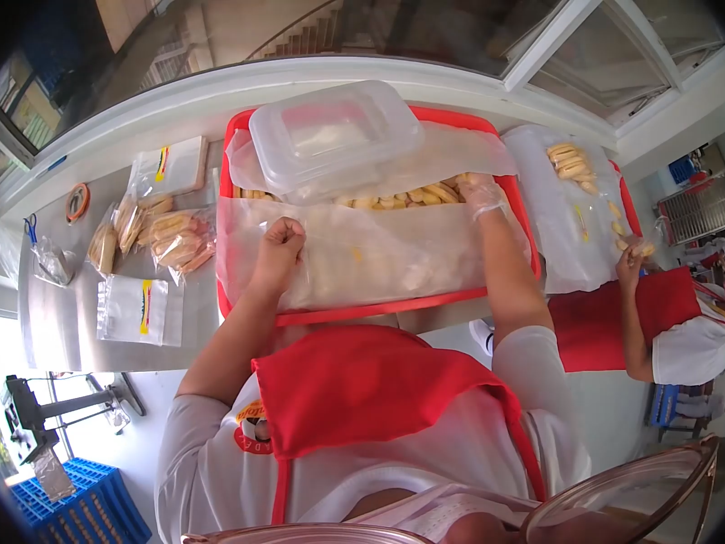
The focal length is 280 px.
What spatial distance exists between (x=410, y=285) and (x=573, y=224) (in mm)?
482

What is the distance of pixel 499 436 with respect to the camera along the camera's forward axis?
19.0cm

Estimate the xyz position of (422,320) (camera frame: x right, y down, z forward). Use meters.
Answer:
(0.148, 0.119, 0.669)

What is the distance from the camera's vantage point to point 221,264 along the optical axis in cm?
39.2

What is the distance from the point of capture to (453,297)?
1.497ft

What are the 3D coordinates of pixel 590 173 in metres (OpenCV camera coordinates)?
(0.660, -0.291, 0.566)

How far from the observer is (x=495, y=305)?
0.390 metres

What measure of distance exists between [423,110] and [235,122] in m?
0.417

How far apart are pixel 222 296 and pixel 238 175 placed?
19.1 centimetres

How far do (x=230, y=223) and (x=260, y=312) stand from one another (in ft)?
0.575

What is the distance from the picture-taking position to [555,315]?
712 mm

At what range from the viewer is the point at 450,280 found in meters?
0.456

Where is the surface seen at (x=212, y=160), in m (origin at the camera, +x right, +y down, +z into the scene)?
(-0.342, -0.252, 0.528)

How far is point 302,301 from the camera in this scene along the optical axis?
1.395 ft

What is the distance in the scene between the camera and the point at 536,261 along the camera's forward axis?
0.502 metres

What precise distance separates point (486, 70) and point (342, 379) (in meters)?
0.821

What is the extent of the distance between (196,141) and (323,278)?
44.3cm

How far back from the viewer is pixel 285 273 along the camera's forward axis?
0.368m
